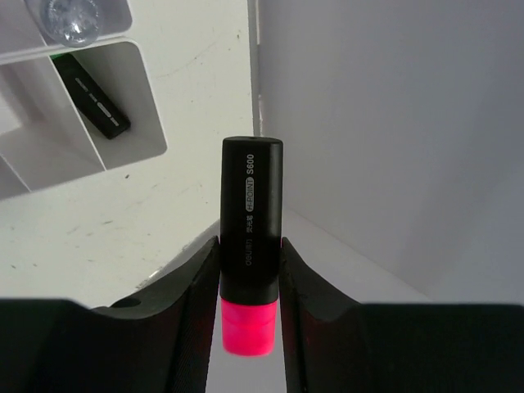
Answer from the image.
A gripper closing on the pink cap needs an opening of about 22 mm.
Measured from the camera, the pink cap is 132 mm away.
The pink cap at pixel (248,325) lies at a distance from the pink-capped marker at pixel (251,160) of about 68 mm.
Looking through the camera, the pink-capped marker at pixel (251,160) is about 126 mm away.
